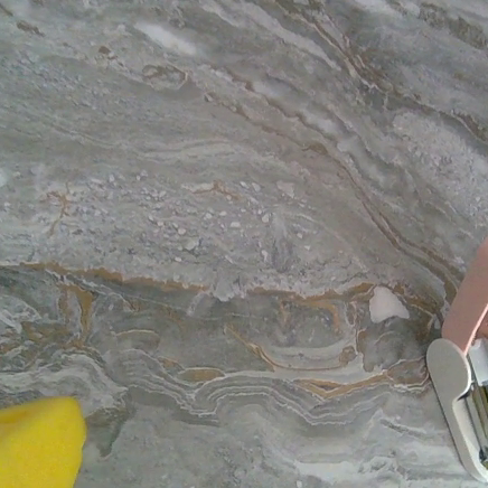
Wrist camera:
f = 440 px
Would lining up on the pink stapler @ (469, 360) mean heading right? Answer yes or no.
Answer:
Yes
Question for the scene: gripper goes 21 centimetres ahead in its facing direction — is the pink stapler @ (469, 360) still beyond it? Answer yes or no.
Answer:
No
